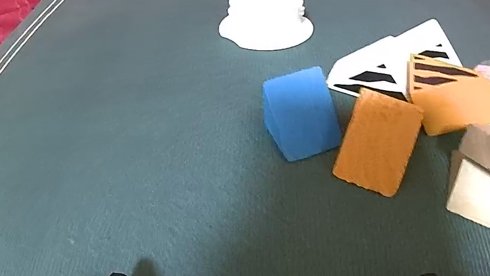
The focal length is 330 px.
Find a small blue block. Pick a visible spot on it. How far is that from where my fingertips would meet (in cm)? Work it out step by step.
Where the fingertips would meet: pixel (274, 265), depth ≈ 13.1 cm
Small blue block: pixel (301, 122), depth ≈ 14.3 cm
Ahead = object depth − fingertip depth = 14.3 − 13.1 = 1.2 cm
Right of the fingertips ≈ 1.2 cm
Down from the fingertips ≈ -5.9 cm
Total distance = √(ahead² + right² + down²) = √(1.2² + 1.2² + (-5.9)²) = 6.1 cm
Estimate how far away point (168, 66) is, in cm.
19.3
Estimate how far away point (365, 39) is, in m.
0.22
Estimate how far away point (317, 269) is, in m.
0.12
